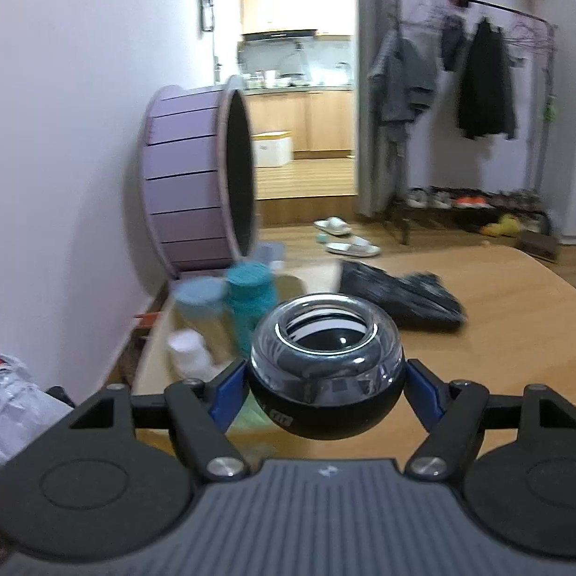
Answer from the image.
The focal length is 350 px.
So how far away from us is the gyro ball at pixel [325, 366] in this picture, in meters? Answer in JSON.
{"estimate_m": 0.118}

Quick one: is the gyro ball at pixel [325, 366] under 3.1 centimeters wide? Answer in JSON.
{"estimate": false}

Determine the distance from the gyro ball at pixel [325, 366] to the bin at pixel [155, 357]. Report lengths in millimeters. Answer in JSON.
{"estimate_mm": 205}

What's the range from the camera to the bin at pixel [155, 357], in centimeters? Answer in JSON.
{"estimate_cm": 26.2}

